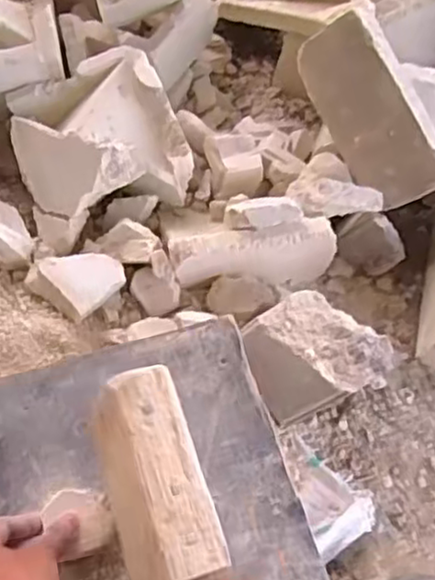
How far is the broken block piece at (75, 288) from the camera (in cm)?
70.0
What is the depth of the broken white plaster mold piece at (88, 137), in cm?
75.5
